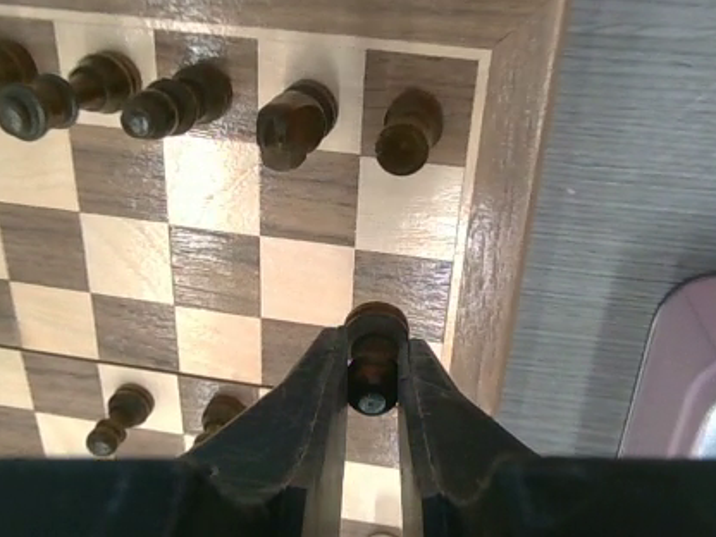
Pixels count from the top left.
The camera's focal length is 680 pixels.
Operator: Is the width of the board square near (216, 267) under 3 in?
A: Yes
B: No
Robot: A
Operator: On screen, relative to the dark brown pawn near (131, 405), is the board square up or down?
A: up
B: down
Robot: A
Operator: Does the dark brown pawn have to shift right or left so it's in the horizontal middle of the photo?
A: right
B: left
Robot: A
